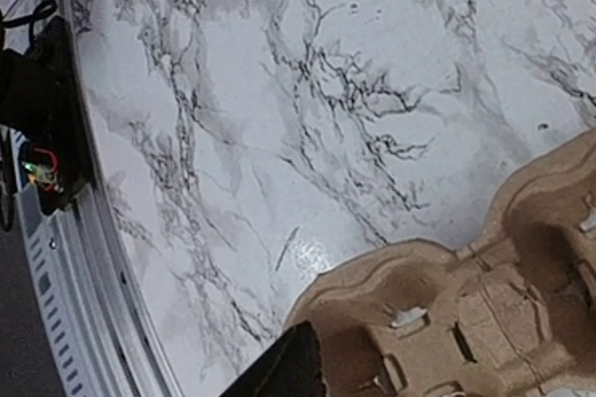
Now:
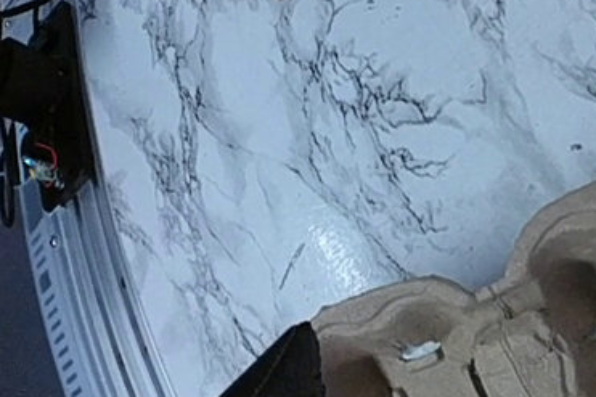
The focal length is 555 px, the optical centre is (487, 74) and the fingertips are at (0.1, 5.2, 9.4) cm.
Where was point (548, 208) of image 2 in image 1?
[518, 173]
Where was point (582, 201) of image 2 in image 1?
[547, 166]
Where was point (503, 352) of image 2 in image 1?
[483, 300]
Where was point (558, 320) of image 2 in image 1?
[531, 273]
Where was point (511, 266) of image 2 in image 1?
[488, 225]
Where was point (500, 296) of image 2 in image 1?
[479, 254]
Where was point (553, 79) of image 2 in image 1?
[520, 68]
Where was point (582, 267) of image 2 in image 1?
[552, 232]
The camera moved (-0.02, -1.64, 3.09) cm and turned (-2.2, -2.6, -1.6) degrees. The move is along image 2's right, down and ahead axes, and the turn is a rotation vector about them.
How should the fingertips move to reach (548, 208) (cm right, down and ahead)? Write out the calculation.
Same point in image 1: (518, 173)
Lens distortion: small
Without the rotation = (518, 173) rotated by (2.2, 2.6, 1.6) degrees = (541, 153)
Shift in y = 153 - 208 = -55 px
Pixels from centre = 153 - 74 = 79 px
Depth = (focal length × move down - pixels from centre × move ahead) / shift = (555 × (-1.64) - 79 × 3.09) / (-55) = (-910.2 - 244.11) / (-55) = -1154.31 / (-55) = 21.0 cm
Right of the camera ≈ 2.3 cm
Down from the camera ≈ 5.2 cm
Offset = (right, down, depth) - fingertips = (2.3, 5.2, 21.0) - (0.1, 5.2, 9.4) = (2.2, 0.0, 11.6) cm
Between the fingers? no
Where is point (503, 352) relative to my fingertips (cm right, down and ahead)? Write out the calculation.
Same point in image 1: (483, 300)
Lens distortion: too large to triangulate
Depth by eye ≈ 17.9 cm
Right of the camera ≈ 0.6 cm
Down from the camera ≈ 9.8 cm
Offset = (right, down, depth) - fingertips = (0.6, 9.8, 17.9) - (0.1, 5.2, 9.4) = (0.5, 4.6, 8.5) cm
Between the fingers? no
